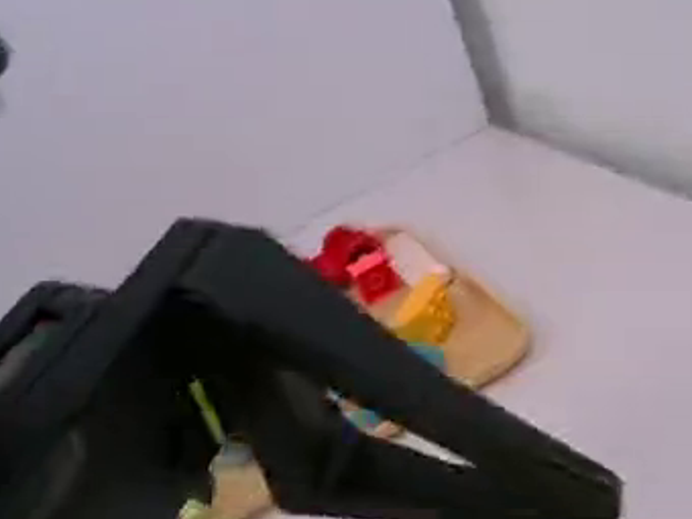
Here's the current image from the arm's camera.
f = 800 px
The point at 387,147 lies at roughly 33.7 inches from the camera.
From the camera's viewpoint, the farther of the point at 35,135 and the point at 507,129 is the point at 507,129.
The nearer to the camera, of the point at 397,11 and the point at 43,375, is the point at 43,375.
In this image, the depth of the point at 208,515 is roughly 19.0 inches.
In this image, the depth of the point at 29,125 is roughly 29.3 inches.
